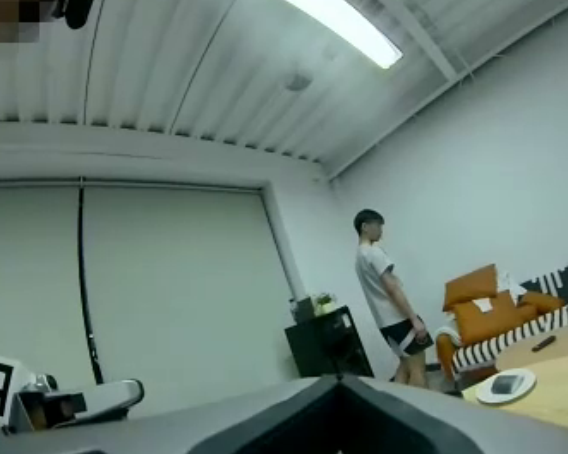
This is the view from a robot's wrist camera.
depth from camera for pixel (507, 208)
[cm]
I'd estimate 179.6 cm.
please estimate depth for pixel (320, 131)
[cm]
Maybe 276.5 cm.
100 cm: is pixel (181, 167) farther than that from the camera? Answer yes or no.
Yes.
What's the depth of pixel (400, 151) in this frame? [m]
Pixel (400, 151) sits about 2.707 m away.
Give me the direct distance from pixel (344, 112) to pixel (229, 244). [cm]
Estimated: 176.1 cm.
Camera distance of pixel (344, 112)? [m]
I'd estimate 2.553 m.
